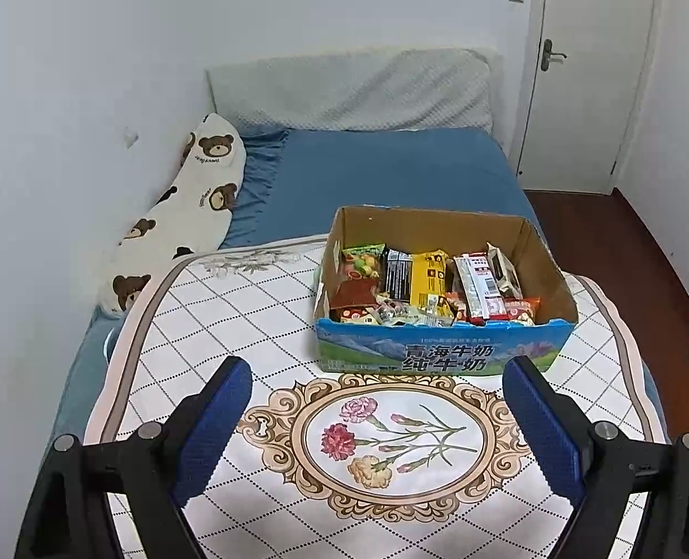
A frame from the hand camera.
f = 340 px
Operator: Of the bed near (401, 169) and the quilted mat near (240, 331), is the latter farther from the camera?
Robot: No.
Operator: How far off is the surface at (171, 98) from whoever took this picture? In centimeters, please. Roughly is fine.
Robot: Approximately 125 centimeters.
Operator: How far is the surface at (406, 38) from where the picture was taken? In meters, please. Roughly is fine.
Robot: Approximately 1.36 meters.
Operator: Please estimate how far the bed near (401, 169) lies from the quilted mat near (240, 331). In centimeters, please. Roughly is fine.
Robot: Approximately 111 centimeters.
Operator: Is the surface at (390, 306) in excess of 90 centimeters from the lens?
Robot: No.
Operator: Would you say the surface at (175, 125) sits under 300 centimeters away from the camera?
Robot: Yes.
